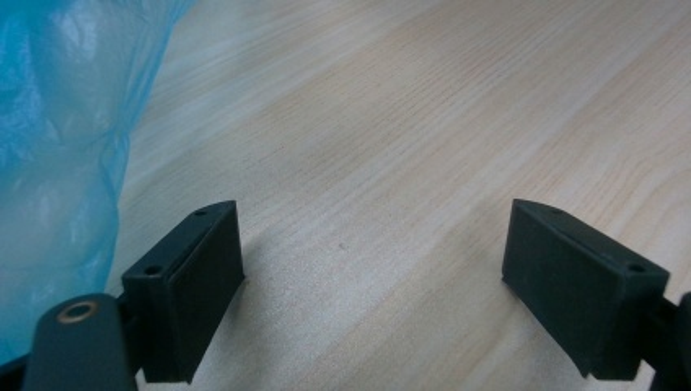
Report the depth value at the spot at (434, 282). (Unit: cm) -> It's about 10.5 cm away.
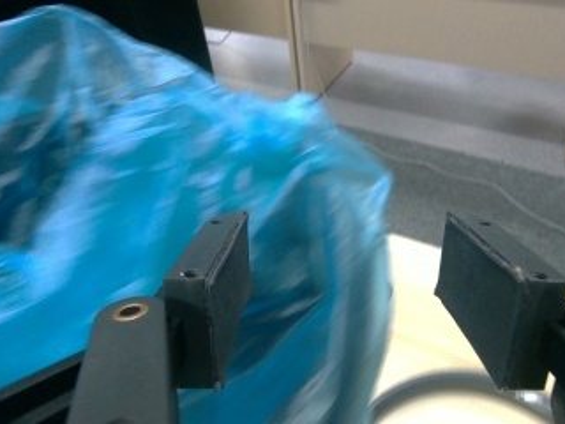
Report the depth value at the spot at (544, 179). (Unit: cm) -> It's about 136.1 cm away.
